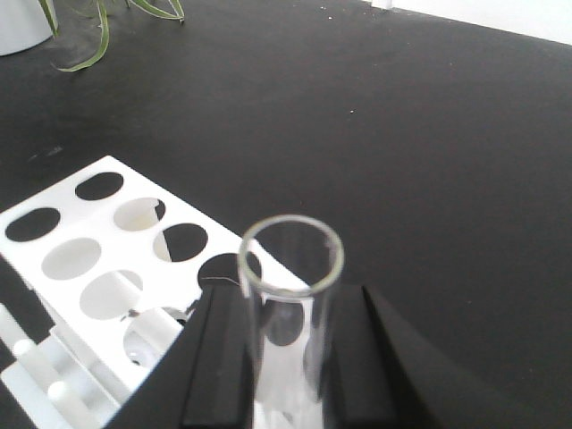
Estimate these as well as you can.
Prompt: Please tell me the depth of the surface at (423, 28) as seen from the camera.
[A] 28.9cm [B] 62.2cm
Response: [B]

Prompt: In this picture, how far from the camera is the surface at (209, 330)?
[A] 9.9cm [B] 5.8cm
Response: [A]

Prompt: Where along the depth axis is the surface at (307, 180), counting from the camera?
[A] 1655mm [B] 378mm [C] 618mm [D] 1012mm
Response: [B]

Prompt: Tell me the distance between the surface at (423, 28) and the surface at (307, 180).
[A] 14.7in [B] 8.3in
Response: [A]

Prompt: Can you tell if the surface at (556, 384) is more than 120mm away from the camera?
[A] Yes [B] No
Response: [A]

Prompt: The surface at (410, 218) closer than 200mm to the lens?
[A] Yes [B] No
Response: [B]

